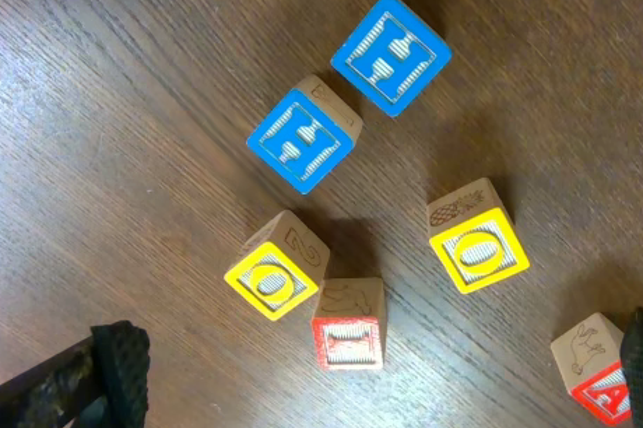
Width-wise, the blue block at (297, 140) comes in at 1.2 inches.
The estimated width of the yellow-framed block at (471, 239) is 1.2 inches.
